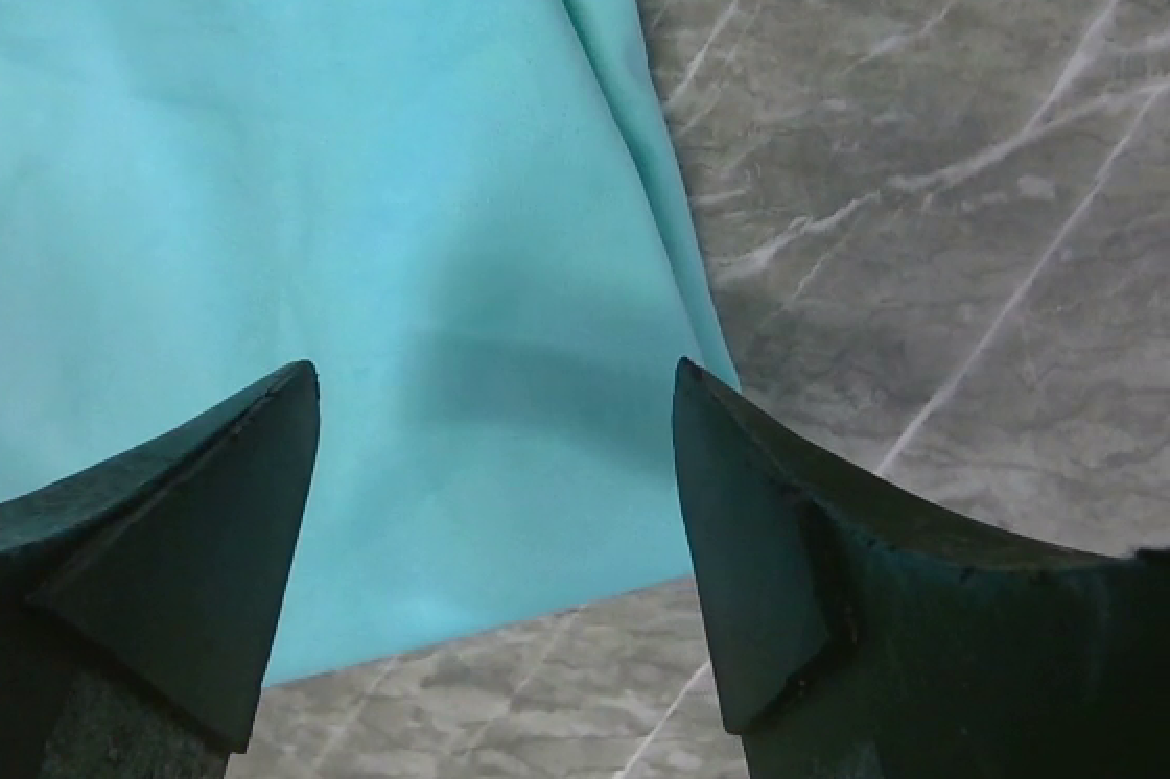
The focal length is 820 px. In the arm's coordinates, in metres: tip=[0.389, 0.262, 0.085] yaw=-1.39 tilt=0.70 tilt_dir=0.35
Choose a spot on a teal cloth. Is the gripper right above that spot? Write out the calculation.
Teal cloth: at (320, 107)
Spot straight below the gripper: (522, 333)
Offset right in the picture ≈ -0.049 m
Offset up in the picture ≈ 0.051 m
Picture right, in the arm's axes = (cos(yaw), sin(yaw)) = (cos(-1.39), sin(-1.39)) = (0.180, -0.984)
Picture up, in the arm's axes = (-sin(yaw), cos(yaw)) = (0.984, 0.180)
Move = offset right × picture right + offset up × picture up = -0.049 × (0.180, -0.984) + 0.051 × (0.984, 0.180) = (0.041, 0.057) m
Target = tip + move = (0.389, 0.262) + (0.041, 0.057) = (0.430, 0.319) m
Length of the move = √(0.041² + 0.057²) = 0.070 m
Lined up (within 0.02 m)? 0.070 ≥ 0.02, so no
